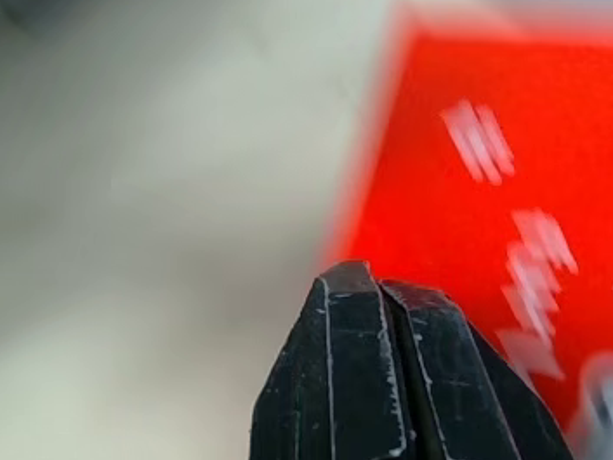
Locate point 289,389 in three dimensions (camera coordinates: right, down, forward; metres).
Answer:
(-0.002, 0.017, 0.071)

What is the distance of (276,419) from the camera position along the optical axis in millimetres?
70

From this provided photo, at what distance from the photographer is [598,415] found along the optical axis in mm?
100

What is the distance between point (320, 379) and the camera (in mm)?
67

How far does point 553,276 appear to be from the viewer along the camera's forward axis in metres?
0.112

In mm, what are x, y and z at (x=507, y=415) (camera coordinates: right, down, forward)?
(20, 18, 67)

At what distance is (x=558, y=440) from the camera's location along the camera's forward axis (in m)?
0.065

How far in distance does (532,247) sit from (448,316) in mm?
45

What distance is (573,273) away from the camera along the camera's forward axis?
0.111 meters

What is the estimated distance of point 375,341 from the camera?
0.235 feet

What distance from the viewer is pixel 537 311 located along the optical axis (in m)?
0.111

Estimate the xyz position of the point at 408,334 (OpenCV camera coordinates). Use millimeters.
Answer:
(11, 11, 75)

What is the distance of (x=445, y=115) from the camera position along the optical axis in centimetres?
12.8
